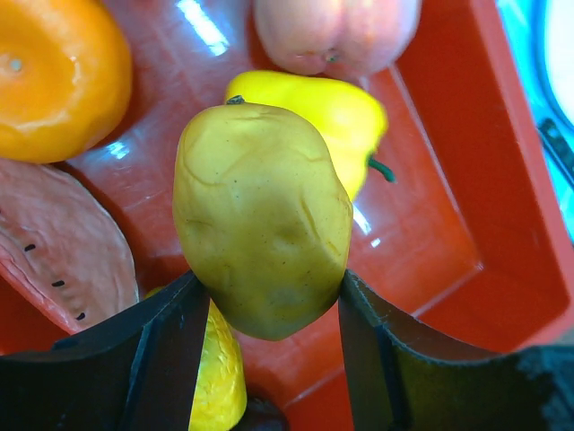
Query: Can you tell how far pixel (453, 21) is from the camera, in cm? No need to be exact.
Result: I'd estimate 18 cm.
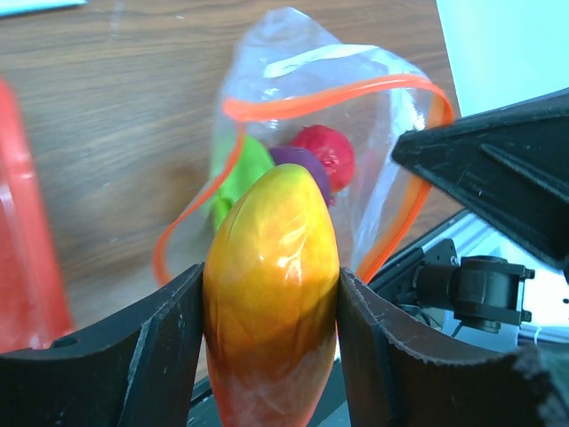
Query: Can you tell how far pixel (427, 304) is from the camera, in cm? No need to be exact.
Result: I'd estimate 48 cm.
